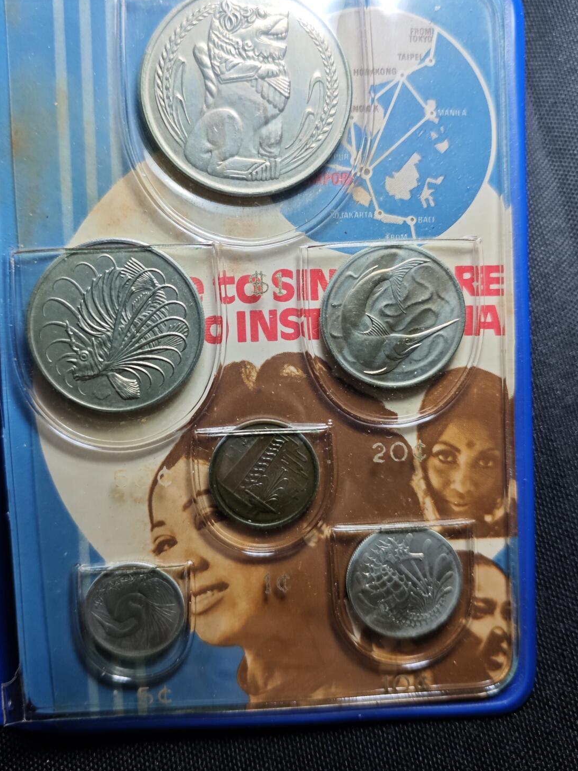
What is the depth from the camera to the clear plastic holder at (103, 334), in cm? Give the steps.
Edge pixels: (9, 340), (223, 340)
Physical span parallel to the image plane ≈ 3.5 cm
Apparent span = 223 − 9 = 214 px
Focal length ≈ 660 px
Distance = focal length × physical span ÷ apparent span = 660 × 3.5 ÷ 214 = 10.8 cm
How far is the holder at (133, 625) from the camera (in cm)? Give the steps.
Edge pixels: (130, 563), (130, 687)
Physical span parallel to the image plane ≈ 2.1 cm
Apparent span = 687 − 563 = 124 px
Distance = focal length × physical span ÷ apparent span = 660 × 2.1 ÷ 124 = 11.2 cm
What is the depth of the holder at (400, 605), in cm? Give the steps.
Edge pixels: (400, 523), (400, 672)
Physical span parallel to the image plane ≈ 2.5 cm
Apparent span = 672 − 523 = 149 px
Distance = focal length × physical span ÷ apparent span = 660 × 2.5 ÷ 149 = 11.1 cm
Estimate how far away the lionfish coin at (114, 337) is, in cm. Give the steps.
Edge pixels: (26, 327), (204, 327)
Physical span parallel to the image plane ≈ 2.9 cm
Apparent span = 204 − 26 = 178 px
Distance = focal length × physical span ÷ apparent span = 660 × 2.9 ÷ 178 = 10.8 cm
